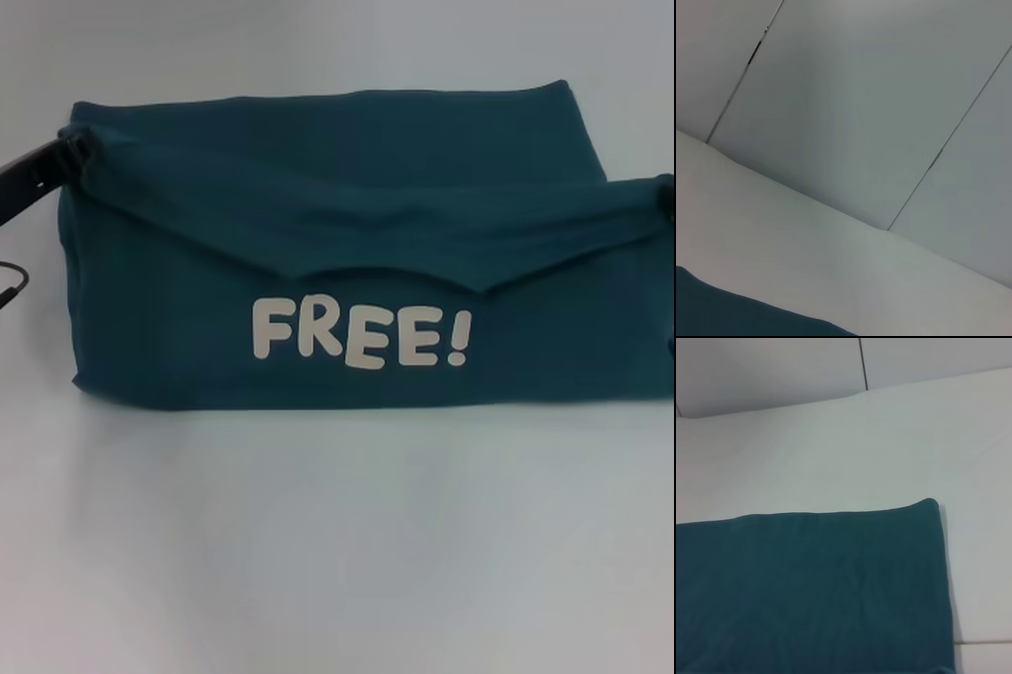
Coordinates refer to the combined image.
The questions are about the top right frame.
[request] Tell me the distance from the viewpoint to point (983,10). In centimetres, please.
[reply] 83 centimetres
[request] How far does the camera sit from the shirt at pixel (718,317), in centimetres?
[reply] 42 centimetres
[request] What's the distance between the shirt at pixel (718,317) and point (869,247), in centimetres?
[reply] 42 centimetres
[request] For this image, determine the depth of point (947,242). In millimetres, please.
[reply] 1005 millimetres
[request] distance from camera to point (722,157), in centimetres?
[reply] 80 centimetres
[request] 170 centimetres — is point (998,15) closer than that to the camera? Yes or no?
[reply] yes
